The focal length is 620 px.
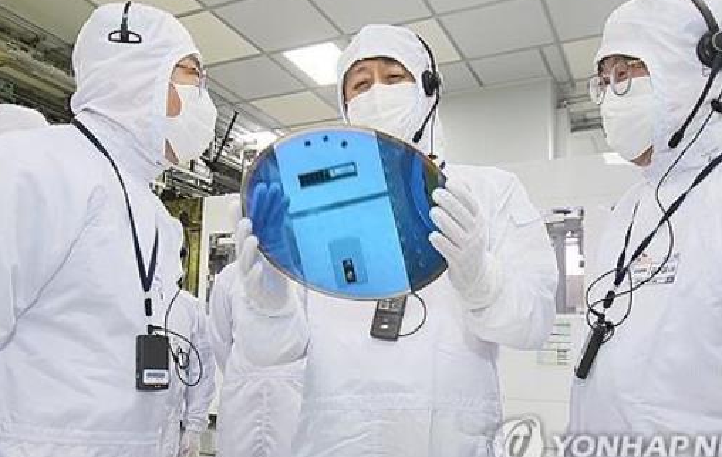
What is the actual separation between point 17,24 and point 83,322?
388cm

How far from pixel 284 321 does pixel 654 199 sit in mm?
836

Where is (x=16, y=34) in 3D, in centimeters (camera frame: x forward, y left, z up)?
(428, 235, 133)

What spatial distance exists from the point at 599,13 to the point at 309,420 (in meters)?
3.48

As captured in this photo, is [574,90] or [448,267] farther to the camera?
[574,90]

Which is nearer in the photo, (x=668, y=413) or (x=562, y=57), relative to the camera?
(x=668, y=413)

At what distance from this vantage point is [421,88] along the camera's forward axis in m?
1.49

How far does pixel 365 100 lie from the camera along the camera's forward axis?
145cm

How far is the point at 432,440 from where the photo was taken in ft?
3.86

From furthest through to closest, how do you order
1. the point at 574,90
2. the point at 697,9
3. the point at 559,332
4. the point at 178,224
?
1. the point at 574,90
2. the point at 559,332
3. the point at 178,224
4. the point at 697,9

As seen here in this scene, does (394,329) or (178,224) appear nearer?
(394,329)

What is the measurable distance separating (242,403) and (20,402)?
59.4 inches

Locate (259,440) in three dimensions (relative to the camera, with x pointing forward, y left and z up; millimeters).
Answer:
(2459, 402, -841)

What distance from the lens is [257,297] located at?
122 cm

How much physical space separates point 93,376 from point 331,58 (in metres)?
3.75

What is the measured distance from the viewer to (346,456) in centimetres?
120

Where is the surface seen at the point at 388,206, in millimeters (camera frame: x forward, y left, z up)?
(1023, -46, 37)

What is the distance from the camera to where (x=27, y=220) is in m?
1.09

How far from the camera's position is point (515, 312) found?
3.73 feet

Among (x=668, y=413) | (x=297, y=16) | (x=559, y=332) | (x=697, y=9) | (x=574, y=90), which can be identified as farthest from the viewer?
(x=574, y=90)

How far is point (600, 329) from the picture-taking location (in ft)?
4.08

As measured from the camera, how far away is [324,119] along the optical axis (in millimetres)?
5734

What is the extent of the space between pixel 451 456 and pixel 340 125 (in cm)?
66
